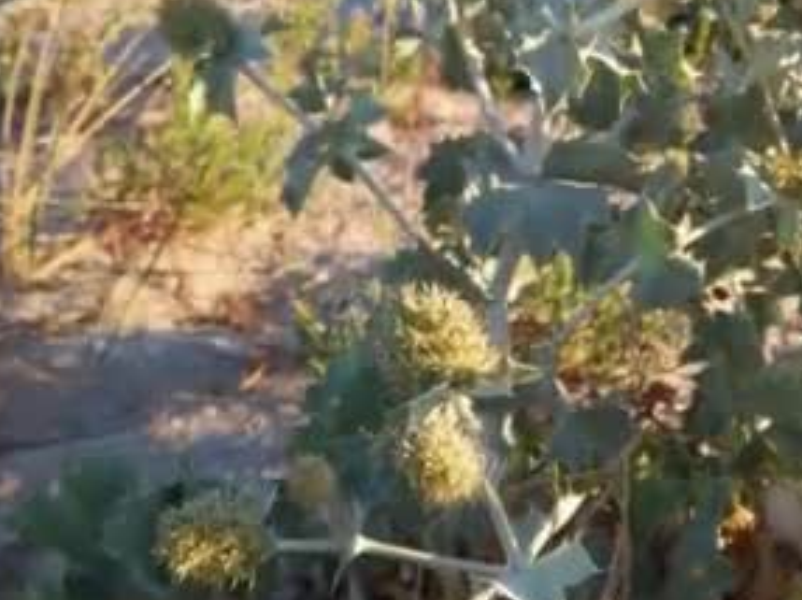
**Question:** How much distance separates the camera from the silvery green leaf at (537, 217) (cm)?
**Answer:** 81.1 cm

